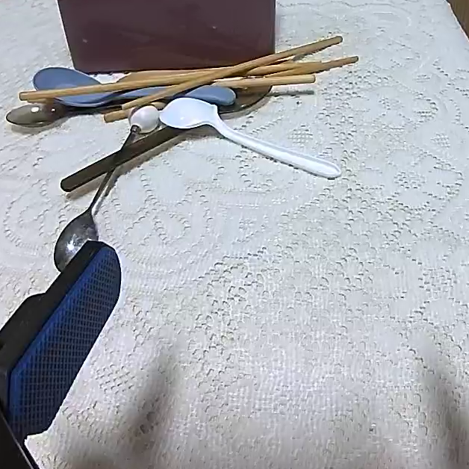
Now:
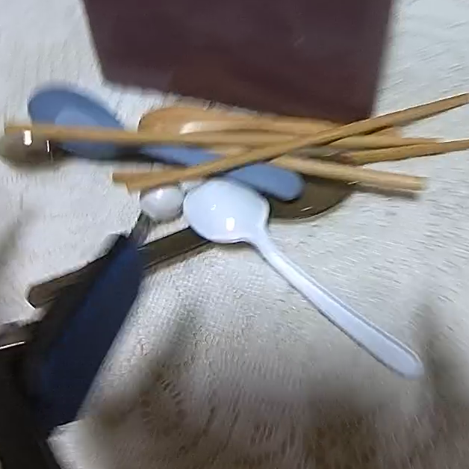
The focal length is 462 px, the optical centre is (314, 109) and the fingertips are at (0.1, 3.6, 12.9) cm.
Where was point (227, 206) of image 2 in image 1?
[190, 109]
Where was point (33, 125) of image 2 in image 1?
[39, 93]
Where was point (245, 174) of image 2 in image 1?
[197, 93]
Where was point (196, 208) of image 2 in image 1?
[168, 115]
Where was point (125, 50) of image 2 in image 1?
[92, 48]
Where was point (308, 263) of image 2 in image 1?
[250, 133]
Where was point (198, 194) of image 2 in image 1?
[168, 107]
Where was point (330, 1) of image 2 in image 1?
out of view
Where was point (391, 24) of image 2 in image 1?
[278, 6]
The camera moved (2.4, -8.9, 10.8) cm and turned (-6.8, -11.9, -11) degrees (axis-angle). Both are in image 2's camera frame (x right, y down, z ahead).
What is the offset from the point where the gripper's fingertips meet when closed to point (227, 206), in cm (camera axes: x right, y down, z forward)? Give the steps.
Match in image 1: (190, 109)
Lens distortion: small
Corrected for the turn = (190, 109) rotated by (6.8, 11.9, 11) degrees = (295, 41)
Disparity in y = 41 - 206 = -165 px
Pixels from centre = 41 - 109 = -68 px
Depth = (focal length * move down - pixels from centre * move ahead) / disparity = (462 * (-8.9) - (-68) * 10.8) / (-165) = (-4111.8 - (-734.4)) / (-165) = -3377.4 / (-165) = 20.5 cm
Right of the camera: about -4.0 cm
Down from the camera: about 4.4 cm
From the fingertips = (right, down, depth) - fingertips = (-4.0, 4.4, 20.5) - (0.1, 3.6, 12.9) = (-4.1, 0.8, 7.6) cm
Would the fingertips close on that exact spot? no
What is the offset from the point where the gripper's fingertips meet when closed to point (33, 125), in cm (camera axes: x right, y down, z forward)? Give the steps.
Match in image 1: (39, 93)
Lens distortion: large, but it mostly cancels out here
Corrected for the turn = (39, 93) rotated by (6.8, 11.9, 11) degrees = (165, 2)
Disparity in x = 165 - 33 = 132 px
Pixels from centre = 165 - 314 = -149 px
Depth = (focal length * move right - pixels from centre * move ahead) / disparity = (462 * 2.4 - (-149) * 10.8) / 132 = (1108.8 - (-1609.2)) / 132 = 2718 / 132 = 20.6 cm
Right of the camera: about -14.5 cm
Down from the camera: about 0.8 cm
From the fingertips = (right, down, depth) - fingertips = (-14.5, 0.8, 20.6) - (0.1, 3.6, 12.9) = (-14.6, -2.8, 7.7) cm
Would the fingertips close on that exact spot? no
